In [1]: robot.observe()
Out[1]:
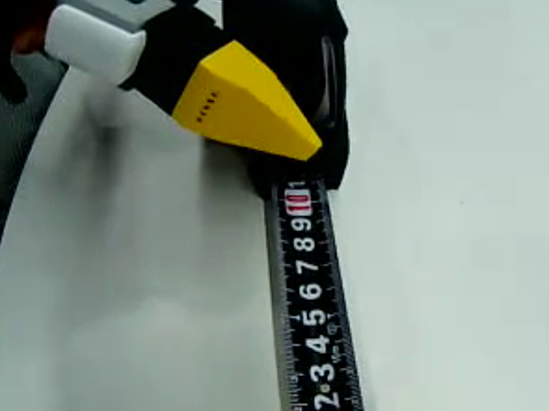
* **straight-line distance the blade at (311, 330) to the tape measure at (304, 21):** 10.6 centimetres
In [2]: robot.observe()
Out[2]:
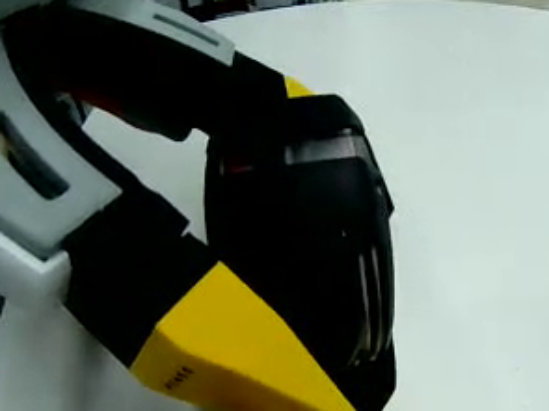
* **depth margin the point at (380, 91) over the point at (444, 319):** 12.3 centimetres
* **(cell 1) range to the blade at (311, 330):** 12.6 centimetres
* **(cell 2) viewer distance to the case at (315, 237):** 8.2 centimetres
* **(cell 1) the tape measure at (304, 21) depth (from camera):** 12.8 centimetres
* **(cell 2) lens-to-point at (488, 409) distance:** 10.9 centimetres
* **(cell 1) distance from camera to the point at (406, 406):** 11.9 centimetres
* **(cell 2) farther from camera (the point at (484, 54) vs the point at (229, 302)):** The point at (484, 54)
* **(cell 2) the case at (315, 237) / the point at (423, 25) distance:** 36.4 centimetres
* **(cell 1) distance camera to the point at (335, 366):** 11.8 centimetres
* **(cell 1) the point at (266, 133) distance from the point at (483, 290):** 10.3 centimetres
